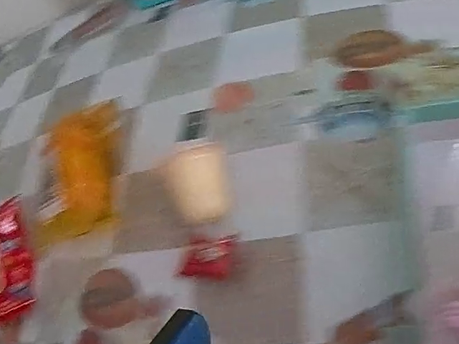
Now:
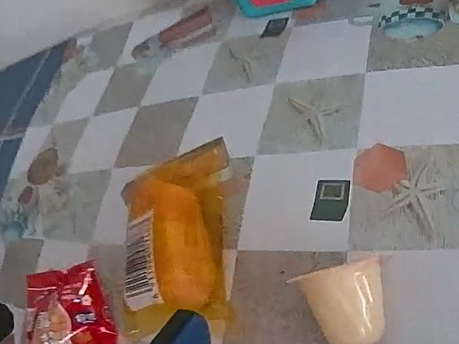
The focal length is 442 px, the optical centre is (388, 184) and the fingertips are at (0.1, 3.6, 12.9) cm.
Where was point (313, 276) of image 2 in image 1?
[168, 170]
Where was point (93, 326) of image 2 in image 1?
[15, 252]
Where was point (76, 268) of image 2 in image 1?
[2, 206]
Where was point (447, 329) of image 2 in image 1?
[277, 203]
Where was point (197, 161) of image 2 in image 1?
[96, 114]
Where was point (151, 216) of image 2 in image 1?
[59, 150]
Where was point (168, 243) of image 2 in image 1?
[72, 168]
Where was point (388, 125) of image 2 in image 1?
[239, 67]
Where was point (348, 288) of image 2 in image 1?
[192, 168]
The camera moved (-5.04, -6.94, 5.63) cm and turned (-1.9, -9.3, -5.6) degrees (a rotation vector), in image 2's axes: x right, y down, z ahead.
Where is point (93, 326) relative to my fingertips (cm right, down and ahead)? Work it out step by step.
Same point in image 1: (15, 252)
Lens distortion: too large to triangulate
Depth by eye ≈ 21.0 cm
Right of the camera ≈ -17.6 cm
Down from the camera ≈ 8.5 cm
From the fingertips = (right, down, depth) - fingertips = (-17.6, 8.5, 21.0) - (0.1, 3.6, 12.9) = (-17.7, 4.9, 8.1) cm
Between the fingers? no
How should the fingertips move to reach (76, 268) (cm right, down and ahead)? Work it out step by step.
Same point in image 1: (2, 206)
Lens distortion: too large to triangulate
Depth by eye ≈ 21.5 cm
Right of the camera ≈ -18.9 cm
Down from the camera ≈ 5.1 cm
From the fingertips = (right, down, depth) - fingertips = (-18.9, 5.1, 21.5) - (0.1, 3.6, 12.9) = (-19.0, 1.5, 8.6) cm
Between the fingers? no
